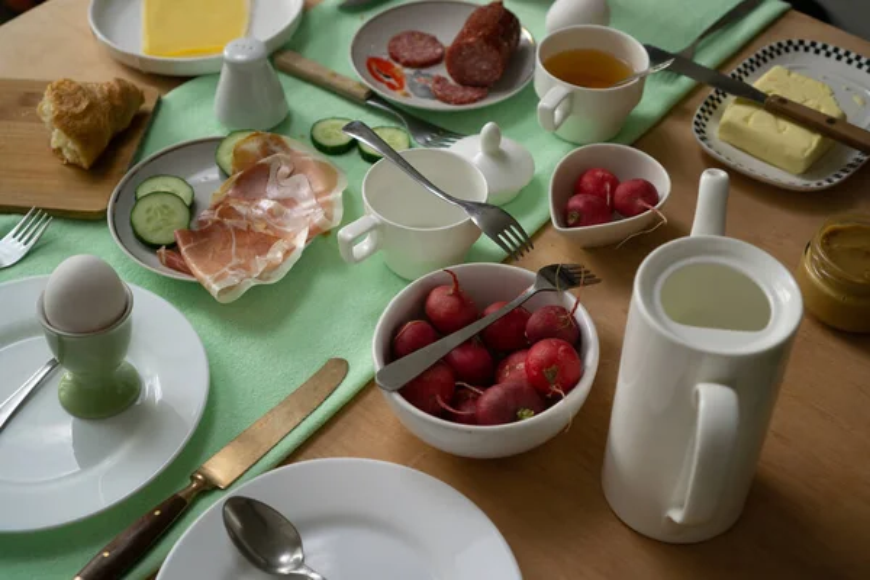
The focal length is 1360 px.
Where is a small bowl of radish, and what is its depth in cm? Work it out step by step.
Position in the image: (487, 366)
Opposite edges: (374, 340), (592, 380)
Apparent size = sqrt((592 - 374)**2 + (380 - 340)**2) = 222 px
Physical size ~ 14.2 cm
Distance from the camera = focal length * physical size / apparent size = 1360 * 14.2 / 222 = 87.0 cm
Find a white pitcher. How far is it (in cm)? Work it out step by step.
Position in the image: (698, 379)
Opposite edges: (666, 541), (727, 176)
Apparent size = sqrt((727 - 666)**2 + (541 - 176)**2) = 370 px
Physical size ~ 20.7 cm
Distance from the camera = focal length * physical size / apparent size = 1360 * 20.7 / 370 = 76.1 cm
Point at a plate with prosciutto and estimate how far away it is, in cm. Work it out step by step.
Position in the image: (226, 209)
Opposite edges: (110, 226), (345, 186)
Apparent size = sqrt((345 - 110)**2 + (226 - 186)**2) = 238 px
Physical size ~ 18.1 cm
Distance from the camera = focal length * physical size / apparent size = 1360 * 18.1 / 238 = 103.4 cm
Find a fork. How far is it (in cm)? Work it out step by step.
Position in the image: (458, 337)
Opposite edges: (377, 383), (583, 267)
Apparent size = sqrt((583 - 377)**2 + (383 - 267)**2) = 236 px
Physical size ~ 15.1 cm
Distance from the camera = focal length * physical size / apparent size = 1360 * 15.1 / 236 = 87.0 cm
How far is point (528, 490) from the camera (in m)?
0.870
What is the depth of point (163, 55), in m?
1.194
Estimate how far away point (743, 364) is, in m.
0.724
